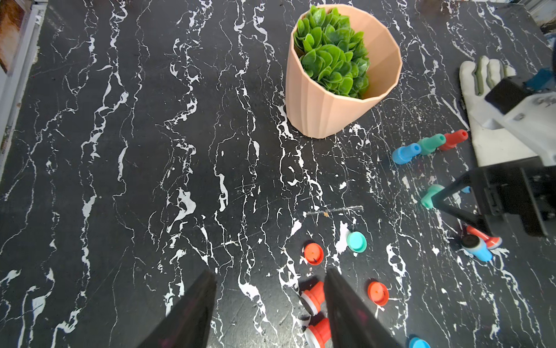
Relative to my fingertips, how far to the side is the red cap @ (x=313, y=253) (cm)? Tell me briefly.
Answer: Estimate: 5.8 centimetres to the right.
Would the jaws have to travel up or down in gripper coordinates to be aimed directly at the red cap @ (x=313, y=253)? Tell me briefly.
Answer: Move down.
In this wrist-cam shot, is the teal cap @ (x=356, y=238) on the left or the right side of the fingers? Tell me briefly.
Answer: Easy: right.
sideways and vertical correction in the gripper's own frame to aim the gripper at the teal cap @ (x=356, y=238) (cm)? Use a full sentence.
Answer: The gripper should go 12.2 centimetres to the right and 12.1 centimetres down.
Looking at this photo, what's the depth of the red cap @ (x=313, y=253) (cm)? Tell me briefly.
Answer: It's roughly 27.0 centimetres from the lens.
